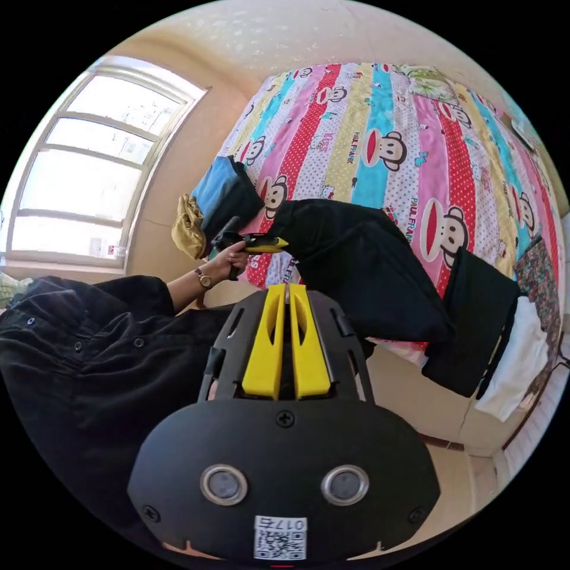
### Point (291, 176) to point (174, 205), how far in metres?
1.089

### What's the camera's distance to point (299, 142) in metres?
0.548

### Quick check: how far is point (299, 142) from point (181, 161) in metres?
1.074

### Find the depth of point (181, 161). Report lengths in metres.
0.963

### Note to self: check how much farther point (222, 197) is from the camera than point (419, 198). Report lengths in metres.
0.217

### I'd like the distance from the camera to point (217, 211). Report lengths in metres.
0.604

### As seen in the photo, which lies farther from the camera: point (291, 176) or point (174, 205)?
point (174, 205)

